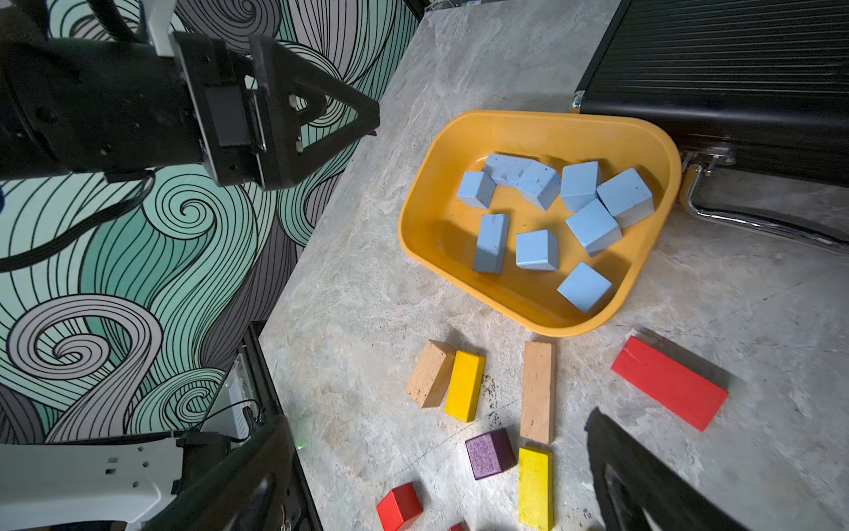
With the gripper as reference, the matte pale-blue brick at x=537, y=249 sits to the right.
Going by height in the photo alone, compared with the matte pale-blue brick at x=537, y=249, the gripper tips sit lower.
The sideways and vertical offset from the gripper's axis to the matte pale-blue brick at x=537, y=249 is 9.4 cm to the right and 2.3 cm down.
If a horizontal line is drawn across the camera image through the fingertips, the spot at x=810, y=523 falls below it.
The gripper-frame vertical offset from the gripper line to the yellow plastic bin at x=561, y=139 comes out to 5.9 cm up.
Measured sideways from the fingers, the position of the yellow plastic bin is 12.0 cm to the right.
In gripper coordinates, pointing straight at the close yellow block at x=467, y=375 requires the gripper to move down.
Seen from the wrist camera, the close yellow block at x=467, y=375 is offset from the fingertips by 3.4 cm to the right.
